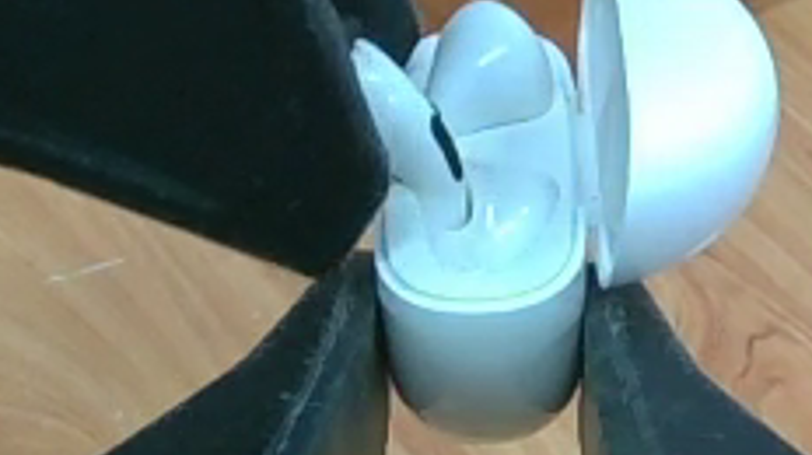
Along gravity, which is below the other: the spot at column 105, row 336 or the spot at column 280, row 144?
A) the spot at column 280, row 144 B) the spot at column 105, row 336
B
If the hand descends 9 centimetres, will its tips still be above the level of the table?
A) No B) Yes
B
